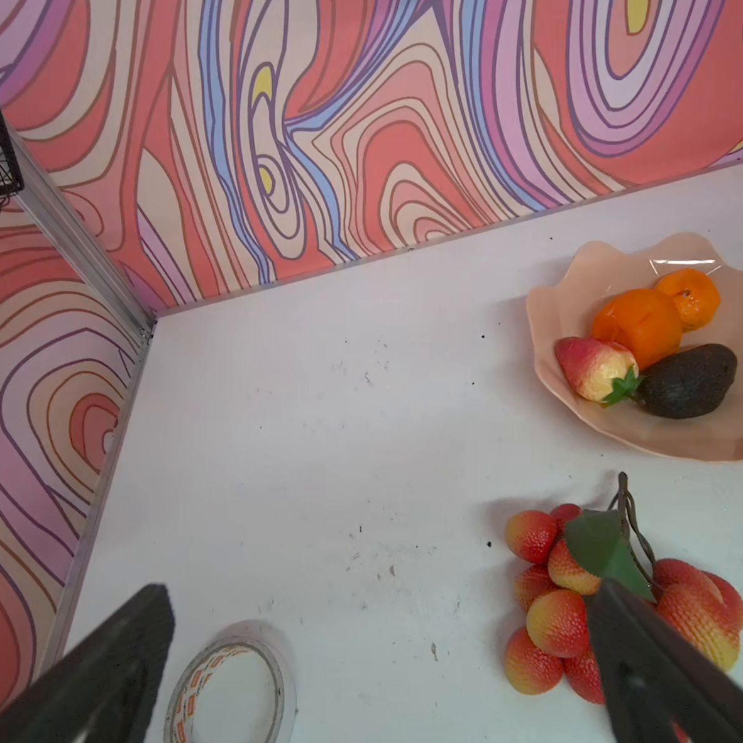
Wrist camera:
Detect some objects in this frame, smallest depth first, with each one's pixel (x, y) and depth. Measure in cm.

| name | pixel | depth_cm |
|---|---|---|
| red strawberry | [556, 621] | 26.6 |
| red strawberry | [530, 670] | 27.6 |
| red strawberry | [564, 571] | 28.3 |
| red strawberry | [535, 581] | 30.6 |
| red strawberry | [530, 535] | 30.9 |
| dark avocado | [693, 382] | 35.3 |
| red strawberry | [606, 372] | 35.9 |
| orange fruit | [647, 322] | 37.4 |
| orange fruit | [694, 295] | 39.9 |

